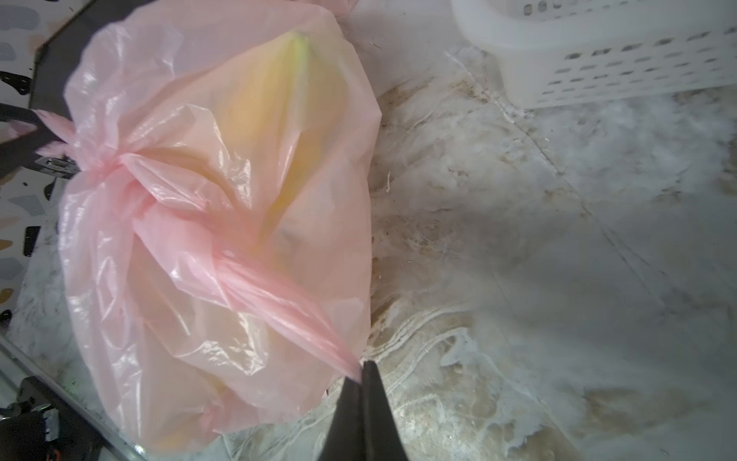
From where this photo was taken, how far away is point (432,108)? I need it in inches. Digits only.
8.8
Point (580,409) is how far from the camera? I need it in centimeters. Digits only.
15.5
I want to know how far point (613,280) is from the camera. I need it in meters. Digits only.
0.160
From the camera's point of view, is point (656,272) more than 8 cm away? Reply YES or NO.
YES
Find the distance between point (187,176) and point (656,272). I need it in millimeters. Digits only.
256
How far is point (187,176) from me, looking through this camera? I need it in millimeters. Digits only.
107
